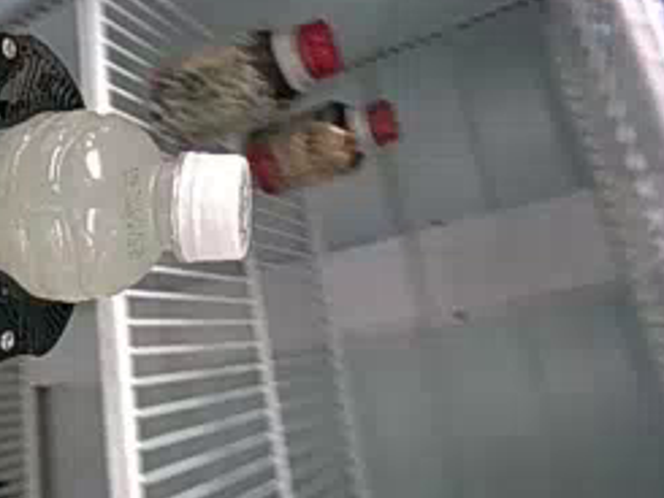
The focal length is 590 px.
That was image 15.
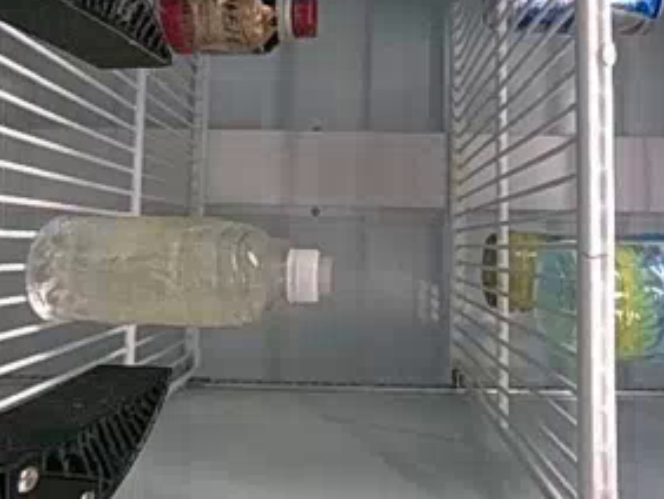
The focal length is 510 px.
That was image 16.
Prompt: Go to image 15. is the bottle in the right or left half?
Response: left

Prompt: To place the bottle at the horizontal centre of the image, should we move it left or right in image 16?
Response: right

